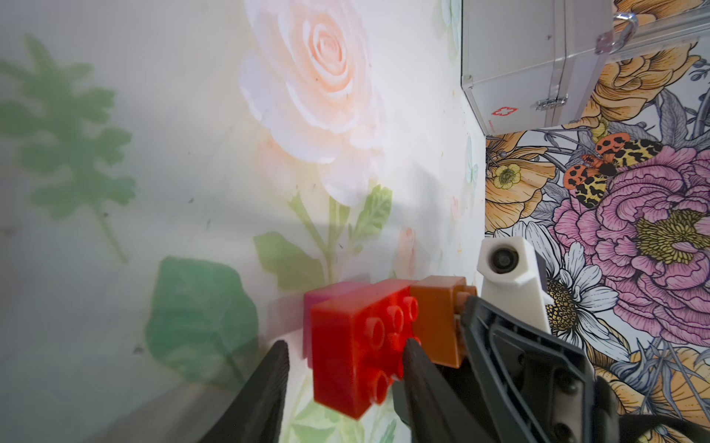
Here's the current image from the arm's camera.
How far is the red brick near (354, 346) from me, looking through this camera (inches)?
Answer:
Approximately 3.2 in
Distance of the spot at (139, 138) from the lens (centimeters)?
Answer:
Approximately 6.7 cm
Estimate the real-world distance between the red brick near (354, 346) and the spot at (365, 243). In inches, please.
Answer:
Approximately 3.2 in
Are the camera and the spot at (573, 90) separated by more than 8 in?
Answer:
Yes
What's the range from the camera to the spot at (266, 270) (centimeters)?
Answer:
Approximately 9.9 cm
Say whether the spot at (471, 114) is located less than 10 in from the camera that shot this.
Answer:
No
